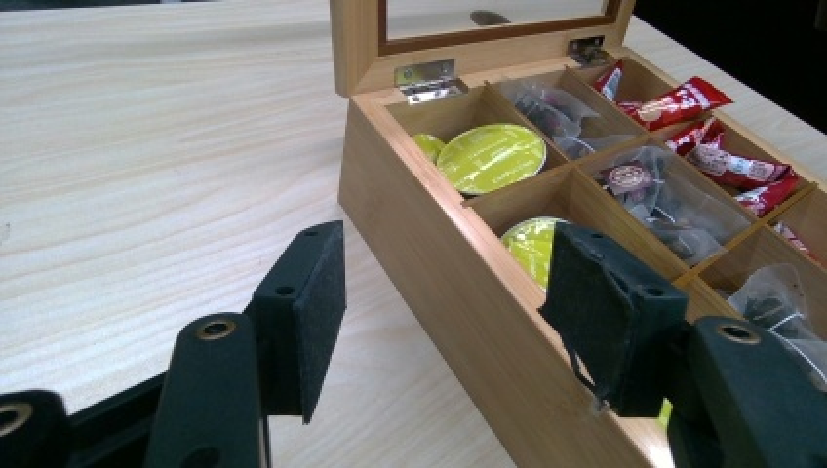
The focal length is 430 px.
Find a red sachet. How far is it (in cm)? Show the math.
Pixel: (697, 96)
Endpoints: (633, 118), (716, 89)
Apparent size = √((716 − 633)² + (118 − 89)²) = 88 px
True size ≈ 5.3 cm
Depth = focal length × true size ÷ apparent size = 430 × 5.3 ÷ 88 = 25.9 cm
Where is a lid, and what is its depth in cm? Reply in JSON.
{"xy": [463, 36], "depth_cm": 22.9}
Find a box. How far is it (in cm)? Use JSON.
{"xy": [432, 229], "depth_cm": 17.8}
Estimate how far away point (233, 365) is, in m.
0.06
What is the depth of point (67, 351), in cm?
17.5
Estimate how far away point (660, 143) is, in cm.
23.2
